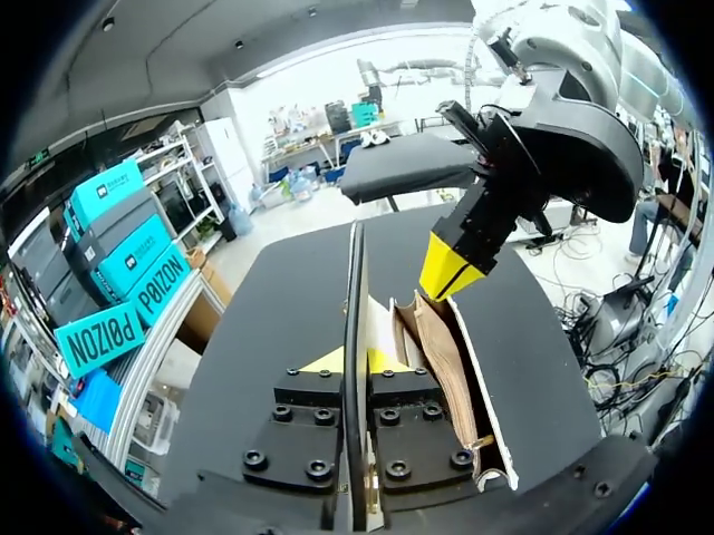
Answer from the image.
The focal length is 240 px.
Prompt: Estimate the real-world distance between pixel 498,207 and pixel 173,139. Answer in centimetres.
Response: 368 centimeters

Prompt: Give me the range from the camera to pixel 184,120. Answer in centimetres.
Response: 282 centimeters

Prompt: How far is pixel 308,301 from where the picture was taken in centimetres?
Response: 49 centimeters

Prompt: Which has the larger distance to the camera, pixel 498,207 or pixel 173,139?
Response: pixel 173,139

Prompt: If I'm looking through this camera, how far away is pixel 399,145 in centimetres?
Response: 153 centimeters

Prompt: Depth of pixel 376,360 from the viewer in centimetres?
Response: 10 centimeters

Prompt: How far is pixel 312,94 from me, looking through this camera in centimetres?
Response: 351 centimeters

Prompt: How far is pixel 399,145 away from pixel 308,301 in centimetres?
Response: 147 centimeters

